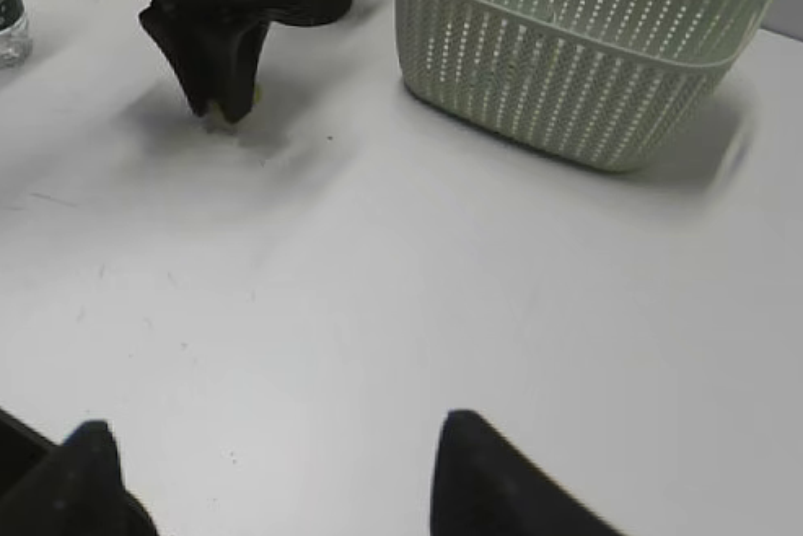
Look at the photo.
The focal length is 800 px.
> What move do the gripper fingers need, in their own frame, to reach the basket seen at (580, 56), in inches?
right 7 inches, then up 1 inch, then forward 14 inches
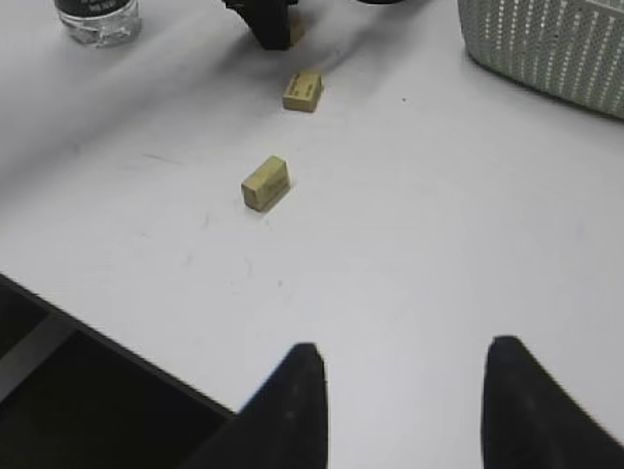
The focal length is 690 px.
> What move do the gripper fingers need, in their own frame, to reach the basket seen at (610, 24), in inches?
right 5 inches, then up 1 inch, then forward 14 inches
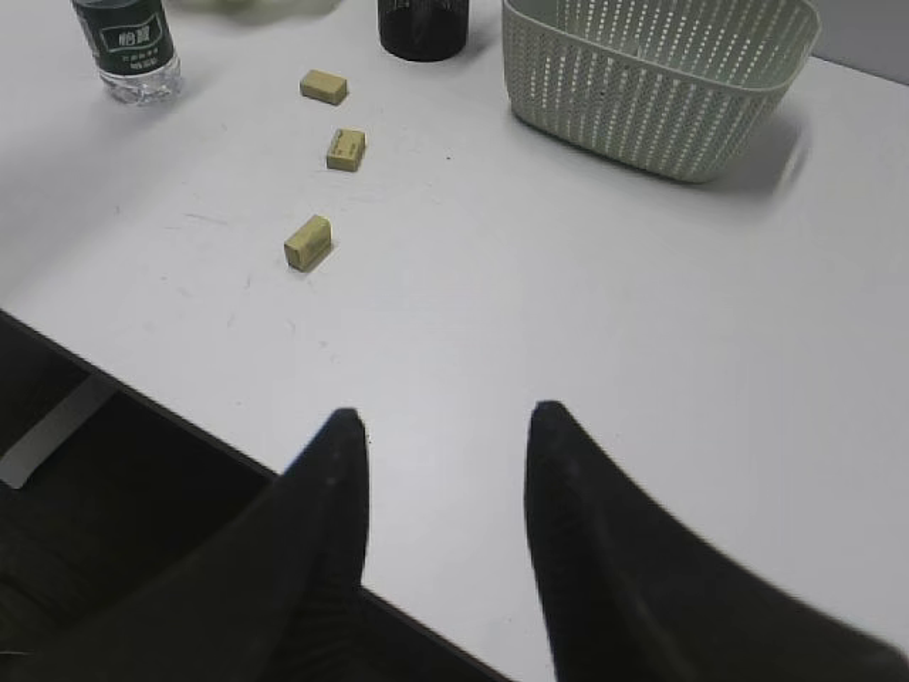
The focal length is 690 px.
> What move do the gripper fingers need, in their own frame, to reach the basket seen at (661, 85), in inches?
right 6 inches, then up 1 inch, then forward 14 inches
